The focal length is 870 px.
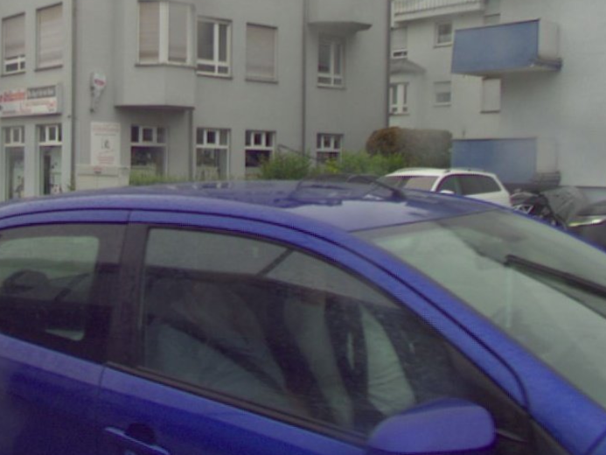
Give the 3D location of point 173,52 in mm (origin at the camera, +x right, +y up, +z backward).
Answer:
(-3450, 4603, -23283)

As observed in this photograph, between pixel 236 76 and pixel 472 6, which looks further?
pixel 472 6

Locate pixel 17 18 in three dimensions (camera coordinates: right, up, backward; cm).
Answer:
(-829, 597, -2440)

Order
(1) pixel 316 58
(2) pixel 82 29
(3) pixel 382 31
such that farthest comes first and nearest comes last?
1. (3) pixel 382 31
2. (1) pixel 316 58
3. (2) pixel 82 29

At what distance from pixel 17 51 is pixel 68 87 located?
312 centimetres

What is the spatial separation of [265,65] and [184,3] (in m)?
4.97

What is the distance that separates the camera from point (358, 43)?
1221 inches

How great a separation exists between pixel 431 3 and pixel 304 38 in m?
15.0

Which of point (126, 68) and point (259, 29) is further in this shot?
point (259, 29)

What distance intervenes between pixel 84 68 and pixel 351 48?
444 inches

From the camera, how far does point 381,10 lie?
32.0m

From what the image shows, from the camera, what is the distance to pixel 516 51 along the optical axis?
21.6 metres

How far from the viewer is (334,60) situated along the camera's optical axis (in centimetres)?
3070

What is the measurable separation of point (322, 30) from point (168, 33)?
7.83m

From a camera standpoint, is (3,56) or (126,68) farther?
(3,56)

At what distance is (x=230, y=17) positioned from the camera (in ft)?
86.6

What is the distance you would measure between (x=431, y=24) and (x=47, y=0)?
23.9 m

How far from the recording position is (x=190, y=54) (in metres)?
24.0

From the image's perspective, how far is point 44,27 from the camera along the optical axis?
77.0ft

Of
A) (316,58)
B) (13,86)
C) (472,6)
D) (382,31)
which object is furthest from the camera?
(472,6)

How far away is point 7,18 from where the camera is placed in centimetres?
2474

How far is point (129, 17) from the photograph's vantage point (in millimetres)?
22764

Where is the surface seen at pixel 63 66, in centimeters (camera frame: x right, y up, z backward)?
(-639, 422, -2272)
